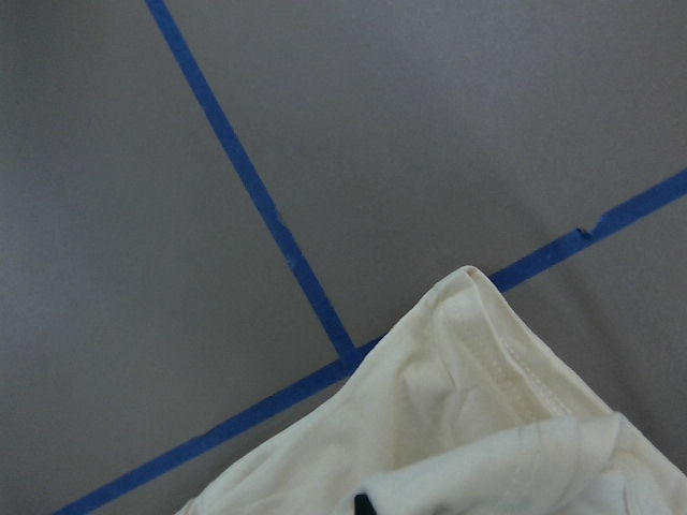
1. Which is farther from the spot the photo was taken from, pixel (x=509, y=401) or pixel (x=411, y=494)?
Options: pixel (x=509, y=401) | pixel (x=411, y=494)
pixel (x=509, y=401)
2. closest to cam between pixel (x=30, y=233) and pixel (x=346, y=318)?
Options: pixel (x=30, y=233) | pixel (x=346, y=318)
pixel (x=346, y=318)
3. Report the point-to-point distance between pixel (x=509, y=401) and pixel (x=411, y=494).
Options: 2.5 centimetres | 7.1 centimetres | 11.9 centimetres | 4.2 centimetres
7.1 centimetres
